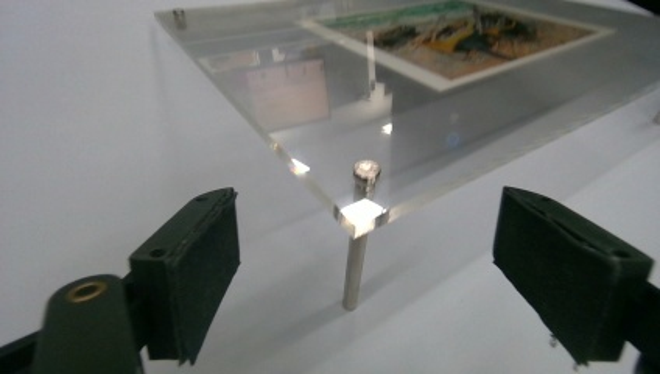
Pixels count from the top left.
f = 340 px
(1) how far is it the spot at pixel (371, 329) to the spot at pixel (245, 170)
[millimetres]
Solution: 121mm
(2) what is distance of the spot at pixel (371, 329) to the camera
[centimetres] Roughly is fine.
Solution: 14cm
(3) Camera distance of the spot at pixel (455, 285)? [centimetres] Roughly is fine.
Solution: 15cm
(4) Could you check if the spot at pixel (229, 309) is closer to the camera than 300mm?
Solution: yes
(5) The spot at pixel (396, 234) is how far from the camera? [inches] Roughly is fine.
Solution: 7in
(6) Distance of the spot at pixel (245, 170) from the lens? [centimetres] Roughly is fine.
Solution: 21cm
